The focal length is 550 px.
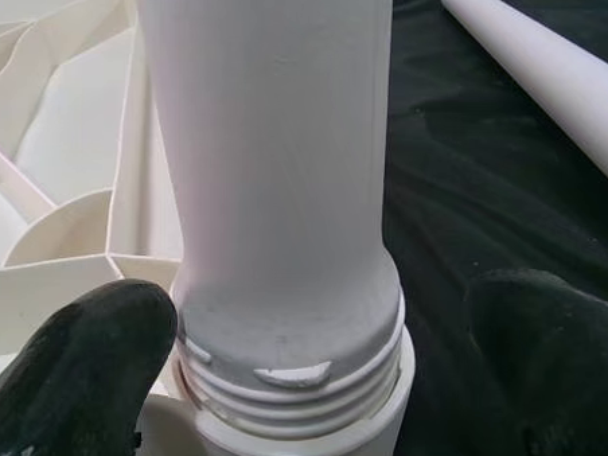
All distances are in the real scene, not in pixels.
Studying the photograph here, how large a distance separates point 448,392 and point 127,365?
87mm

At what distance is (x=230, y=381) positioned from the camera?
0.302 ft

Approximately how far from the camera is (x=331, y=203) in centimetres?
7.8

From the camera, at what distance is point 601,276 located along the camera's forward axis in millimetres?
177

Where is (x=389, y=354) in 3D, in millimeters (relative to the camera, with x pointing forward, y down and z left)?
(98, 23, -15)

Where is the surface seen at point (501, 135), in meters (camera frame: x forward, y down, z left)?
(0.262, -0.044, -0.092)

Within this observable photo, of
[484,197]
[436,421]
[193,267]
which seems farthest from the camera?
[484,197]

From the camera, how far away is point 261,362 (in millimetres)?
89

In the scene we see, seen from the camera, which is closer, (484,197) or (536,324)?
(536,324)

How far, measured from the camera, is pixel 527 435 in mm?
85

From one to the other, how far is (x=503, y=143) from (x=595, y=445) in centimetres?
20.6

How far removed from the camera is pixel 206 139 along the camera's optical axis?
0.07 m

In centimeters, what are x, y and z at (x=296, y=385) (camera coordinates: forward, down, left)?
(8.9, 2.6, 0.1)

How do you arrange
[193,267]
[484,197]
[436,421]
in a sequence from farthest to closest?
[484,197] → [436,421] → [193,267]

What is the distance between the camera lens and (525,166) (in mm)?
237

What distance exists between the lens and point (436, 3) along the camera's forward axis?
0.44 m

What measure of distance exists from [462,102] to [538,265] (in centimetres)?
13.7

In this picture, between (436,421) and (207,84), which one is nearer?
(207,84)

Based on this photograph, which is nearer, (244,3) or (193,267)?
(244,3)

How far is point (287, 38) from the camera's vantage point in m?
0.07

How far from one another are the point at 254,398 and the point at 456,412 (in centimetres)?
6.0

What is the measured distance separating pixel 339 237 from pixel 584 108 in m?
0.18
